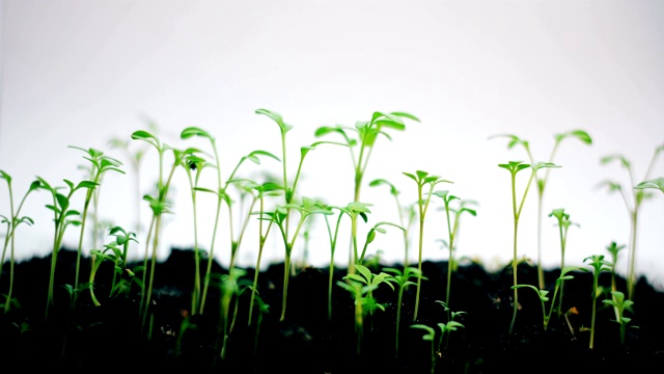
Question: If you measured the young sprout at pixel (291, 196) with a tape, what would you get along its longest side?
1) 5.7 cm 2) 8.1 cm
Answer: 1

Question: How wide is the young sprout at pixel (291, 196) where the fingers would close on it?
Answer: 1.3 cm.

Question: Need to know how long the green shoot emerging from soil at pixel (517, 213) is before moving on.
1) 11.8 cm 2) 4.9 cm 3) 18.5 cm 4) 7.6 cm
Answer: 2

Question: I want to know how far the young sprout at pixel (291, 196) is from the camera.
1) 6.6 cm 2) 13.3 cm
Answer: 2

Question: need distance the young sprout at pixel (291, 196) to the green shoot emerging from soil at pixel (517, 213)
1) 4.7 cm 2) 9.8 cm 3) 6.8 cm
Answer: 3

